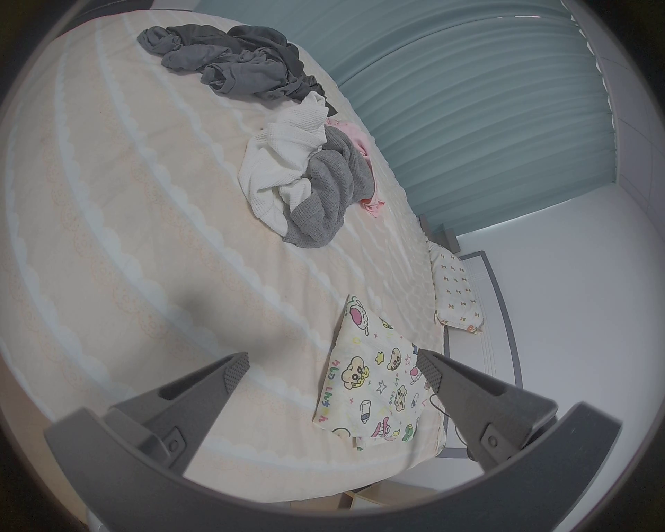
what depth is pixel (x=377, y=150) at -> 0.947 m.
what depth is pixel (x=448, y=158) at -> 1.118 m.
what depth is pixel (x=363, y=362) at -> 0.224 m.
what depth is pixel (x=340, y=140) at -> 0.276 m.
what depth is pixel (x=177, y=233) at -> 0.129 m.
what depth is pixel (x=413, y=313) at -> 0.571 m.
